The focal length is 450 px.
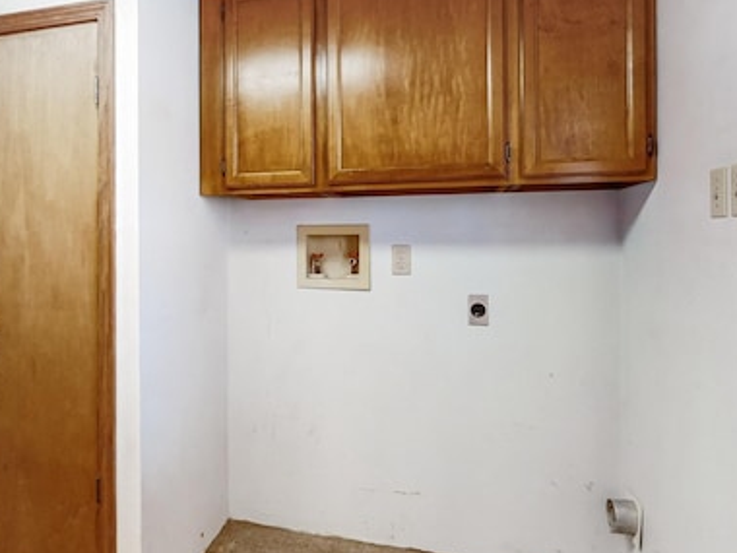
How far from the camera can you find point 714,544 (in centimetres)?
116

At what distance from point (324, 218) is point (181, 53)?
2.73 ft

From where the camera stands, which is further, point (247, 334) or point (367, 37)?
point (247, 334)

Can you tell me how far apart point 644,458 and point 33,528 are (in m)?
2.10

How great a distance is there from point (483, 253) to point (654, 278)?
590 millimetres

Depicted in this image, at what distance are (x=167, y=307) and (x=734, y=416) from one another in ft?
5.53

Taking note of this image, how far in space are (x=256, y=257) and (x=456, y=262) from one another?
34.9 inches

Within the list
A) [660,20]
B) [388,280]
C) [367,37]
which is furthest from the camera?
[388,280]

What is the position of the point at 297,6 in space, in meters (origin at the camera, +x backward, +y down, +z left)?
(-1.62, -1.03, 0.27)

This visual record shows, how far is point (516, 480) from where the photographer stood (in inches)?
72.2

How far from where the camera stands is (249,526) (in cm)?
209

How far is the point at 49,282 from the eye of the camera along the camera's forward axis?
5.10ft

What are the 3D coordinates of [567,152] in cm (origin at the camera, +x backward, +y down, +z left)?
(-143, -41, -65)

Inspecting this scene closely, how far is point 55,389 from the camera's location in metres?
1.58

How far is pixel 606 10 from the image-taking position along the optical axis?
4.48 ft

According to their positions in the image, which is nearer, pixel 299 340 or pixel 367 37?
pixel 367 37

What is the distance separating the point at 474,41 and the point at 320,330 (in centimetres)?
129

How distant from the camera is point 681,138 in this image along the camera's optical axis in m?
1.24

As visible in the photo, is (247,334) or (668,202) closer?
(668,202)

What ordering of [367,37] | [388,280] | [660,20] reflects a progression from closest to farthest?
[660,20] < [367,37] < [388,280]

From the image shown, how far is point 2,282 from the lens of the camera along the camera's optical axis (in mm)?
1596

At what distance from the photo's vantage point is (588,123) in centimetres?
141

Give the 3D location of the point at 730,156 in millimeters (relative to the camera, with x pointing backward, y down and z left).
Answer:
(-1036, -291, -861)
